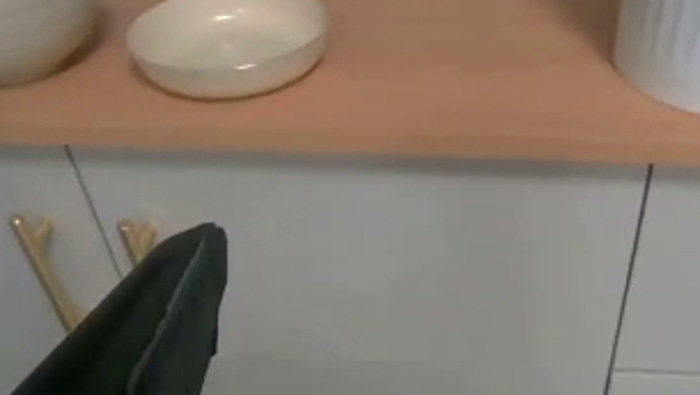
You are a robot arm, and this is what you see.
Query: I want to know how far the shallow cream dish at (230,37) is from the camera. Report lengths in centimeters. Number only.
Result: 54.4
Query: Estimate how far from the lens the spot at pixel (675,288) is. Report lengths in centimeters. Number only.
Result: 48.3
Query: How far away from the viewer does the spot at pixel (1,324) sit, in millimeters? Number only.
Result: 618
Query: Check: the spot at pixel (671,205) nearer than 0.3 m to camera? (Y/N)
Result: N
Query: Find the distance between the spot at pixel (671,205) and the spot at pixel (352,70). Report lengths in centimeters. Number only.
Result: 21.9
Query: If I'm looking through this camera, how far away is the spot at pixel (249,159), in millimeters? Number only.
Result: 478
